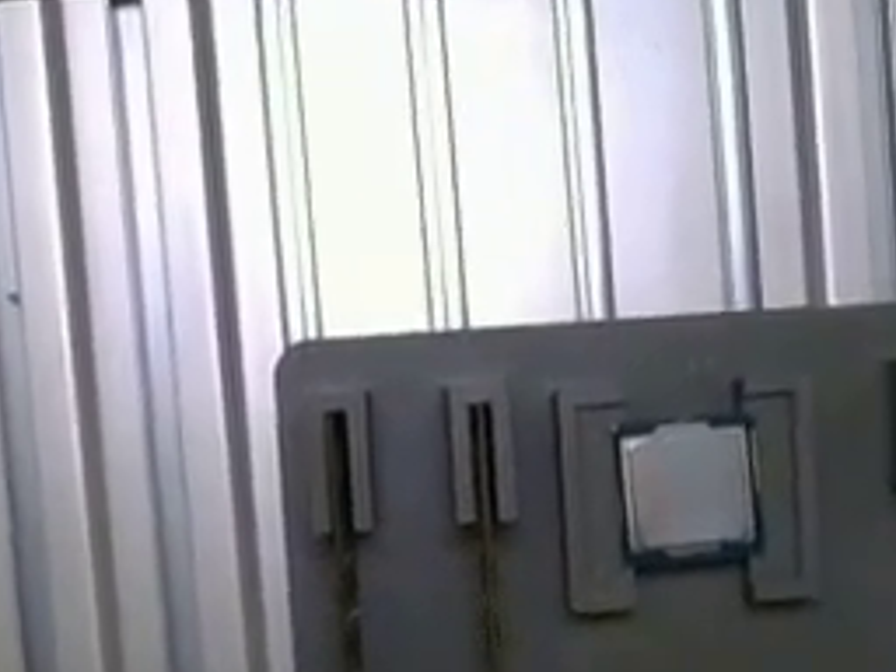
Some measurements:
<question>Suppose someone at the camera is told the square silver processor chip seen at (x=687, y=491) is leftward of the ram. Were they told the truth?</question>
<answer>no</answer>
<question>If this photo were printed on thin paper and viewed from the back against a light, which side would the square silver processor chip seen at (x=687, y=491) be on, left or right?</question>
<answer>left</answer>
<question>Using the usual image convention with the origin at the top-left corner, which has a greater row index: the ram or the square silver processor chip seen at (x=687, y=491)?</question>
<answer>the ram</answer>
